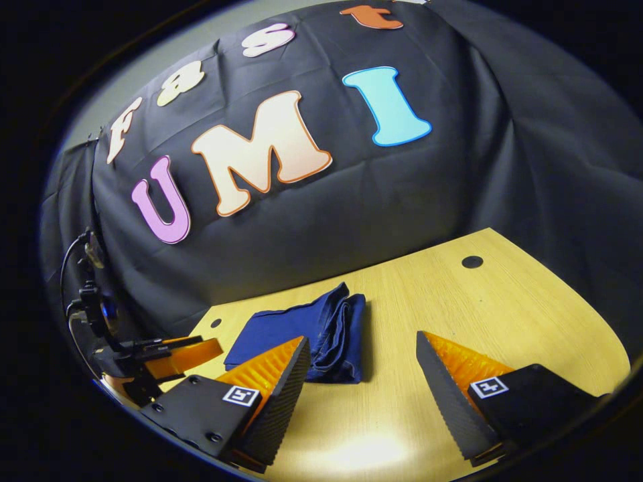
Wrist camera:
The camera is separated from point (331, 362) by 30.3 cm.
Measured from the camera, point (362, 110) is 48.8 cm away.
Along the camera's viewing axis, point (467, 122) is 44.6 cm out.
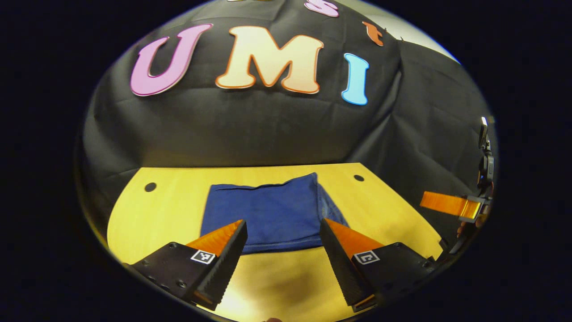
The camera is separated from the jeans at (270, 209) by 40.4 cm.
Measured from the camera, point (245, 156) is 51.6 cm away.
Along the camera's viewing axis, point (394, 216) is 41.6 cm out.
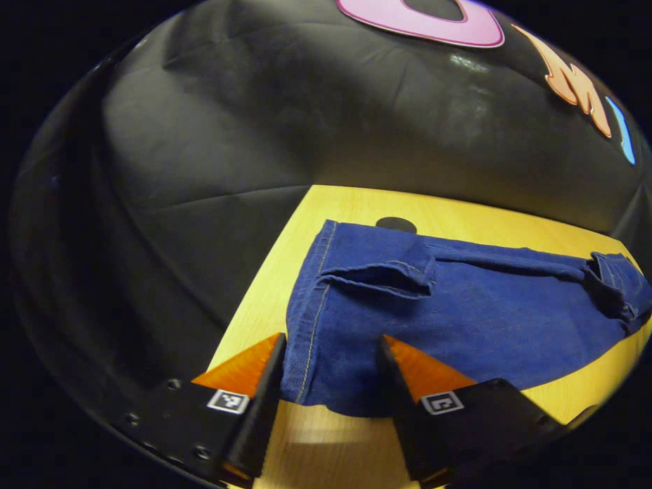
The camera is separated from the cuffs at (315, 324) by 15.1 cm.
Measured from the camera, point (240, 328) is 16.1 cm away.
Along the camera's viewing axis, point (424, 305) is 17.2 cm out.
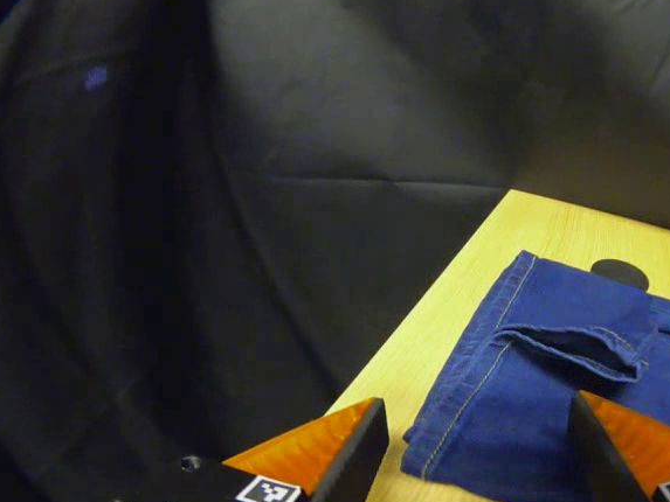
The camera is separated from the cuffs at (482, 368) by 18.1 cm.
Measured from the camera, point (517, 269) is 25.7 cm away.
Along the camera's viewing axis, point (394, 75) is 37.0 cm out.
